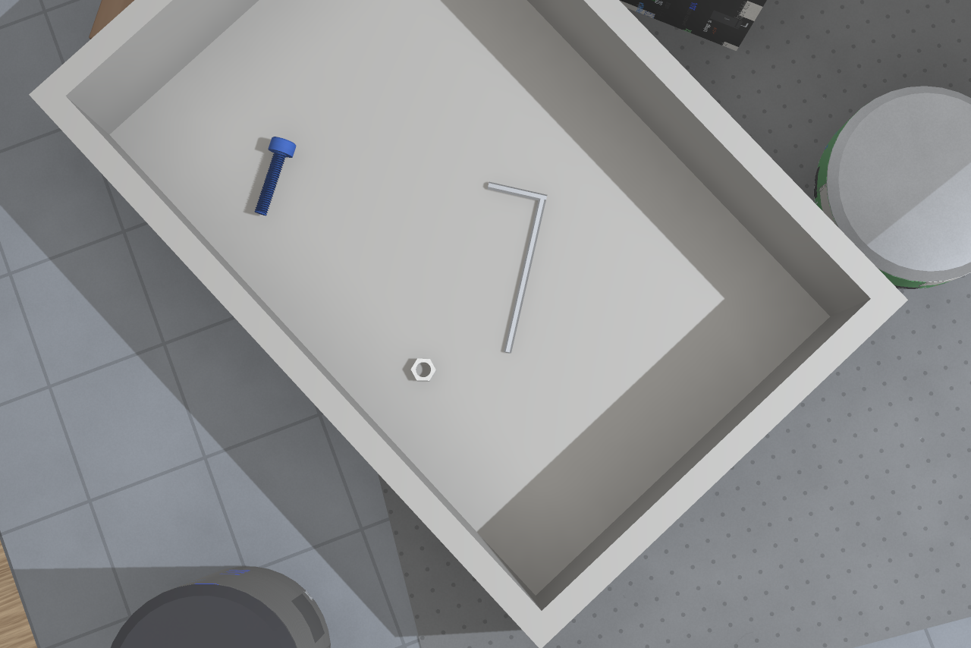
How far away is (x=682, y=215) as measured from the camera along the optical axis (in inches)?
26.92

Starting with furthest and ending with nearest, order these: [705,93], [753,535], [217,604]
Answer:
[753,535], [705,93], [217,604]

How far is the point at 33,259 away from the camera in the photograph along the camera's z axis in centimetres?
68.6

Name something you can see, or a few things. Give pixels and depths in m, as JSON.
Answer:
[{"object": "hex key", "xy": [528, 254], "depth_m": 0.679}]

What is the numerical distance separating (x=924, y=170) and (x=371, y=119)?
242 millimetres

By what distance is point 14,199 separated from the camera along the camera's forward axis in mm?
689

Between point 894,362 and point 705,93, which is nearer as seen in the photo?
point 705,93

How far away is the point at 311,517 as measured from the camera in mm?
675

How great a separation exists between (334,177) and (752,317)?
19.6 cm

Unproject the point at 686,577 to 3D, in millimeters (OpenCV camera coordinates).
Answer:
(88, 111, 672)

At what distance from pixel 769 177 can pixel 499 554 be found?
200 millimetres

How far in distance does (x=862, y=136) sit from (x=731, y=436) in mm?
149

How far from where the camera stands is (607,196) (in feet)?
2.25

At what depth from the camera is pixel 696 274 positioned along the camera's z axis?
0.68 meters

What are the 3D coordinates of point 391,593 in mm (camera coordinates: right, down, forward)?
(-41, 118, 672)

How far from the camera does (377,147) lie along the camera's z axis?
687mm

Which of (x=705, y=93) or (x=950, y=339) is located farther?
(x=950, y=339)

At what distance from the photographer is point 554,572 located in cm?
66.9
